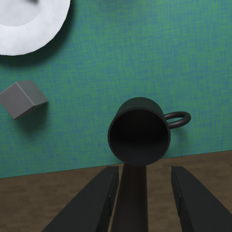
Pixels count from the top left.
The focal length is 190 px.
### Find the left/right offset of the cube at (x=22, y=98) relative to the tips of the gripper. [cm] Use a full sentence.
To line the gripper up with the cube at (x=22, y=98), it needs to move 18.0 centimetres left.

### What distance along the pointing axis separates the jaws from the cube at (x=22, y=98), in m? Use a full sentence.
The cube at (x=22, y=98) lies ahead of the gripper tips, along the gripper axis, by 0.143 metres.

